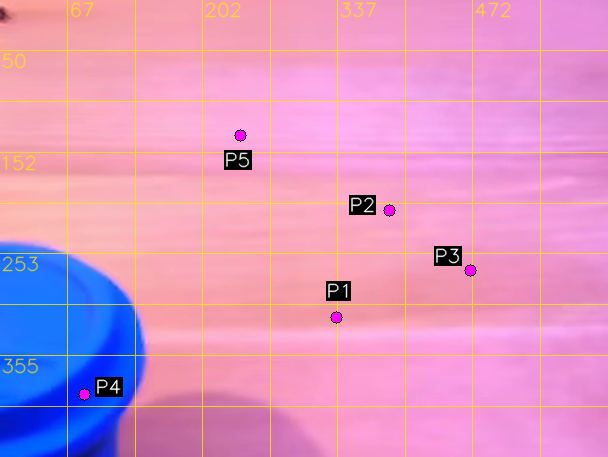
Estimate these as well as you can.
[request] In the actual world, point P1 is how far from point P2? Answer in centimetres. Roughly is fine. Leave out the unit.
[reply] 3
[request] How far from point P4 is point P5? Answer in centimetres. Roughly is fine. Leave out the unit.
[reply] 12
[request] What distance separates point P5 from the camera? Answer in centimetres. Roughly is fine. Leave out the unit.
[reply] 22
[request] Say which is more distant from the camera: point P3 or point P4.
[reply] point P3
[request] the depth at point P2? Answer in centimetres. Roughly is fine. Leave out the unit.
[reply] 20
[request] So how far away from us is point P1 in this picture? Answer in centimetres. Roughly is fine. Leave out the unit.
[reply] 18
